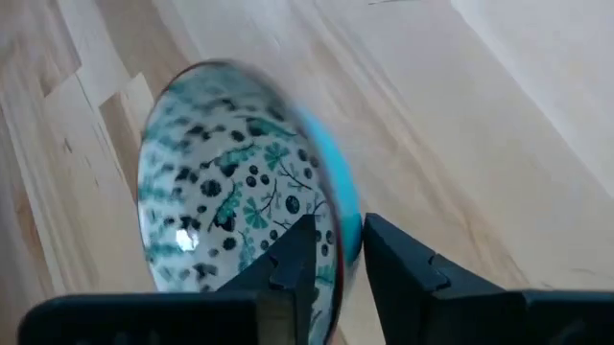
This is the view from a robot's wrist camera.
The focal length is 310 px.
From the lens, the floral mini bowl at (244, 169) is about 141 mm away.
To aim the arm at the floral mini bowl at (244, 169), jog it 41 mm left and 9 mm up.
